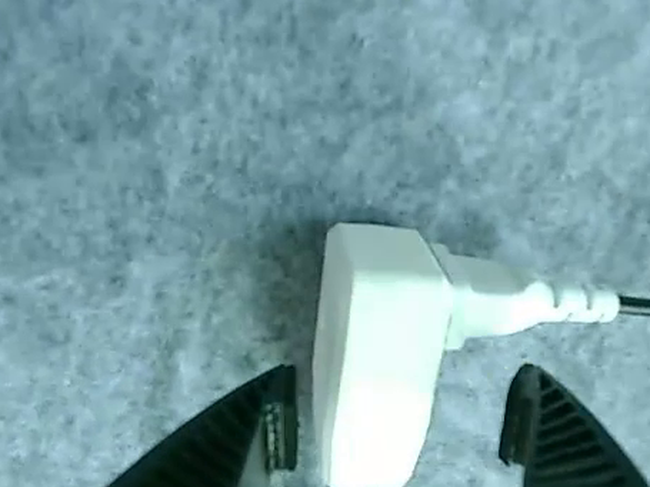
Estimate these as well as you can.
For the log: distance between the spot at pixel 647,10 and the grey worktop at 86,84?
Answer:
107 mm.
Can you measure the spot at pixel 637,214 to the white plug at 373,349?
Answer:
71 mm.
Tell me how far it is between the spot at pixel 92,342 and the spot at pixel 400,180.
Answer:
74 mm.
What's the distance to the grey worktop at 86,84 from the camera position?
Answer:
121 mm.
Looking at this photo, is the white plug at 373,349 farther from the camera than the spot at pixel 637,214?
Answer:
No.
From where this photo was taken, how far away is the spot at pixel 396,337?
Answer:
107 mm.
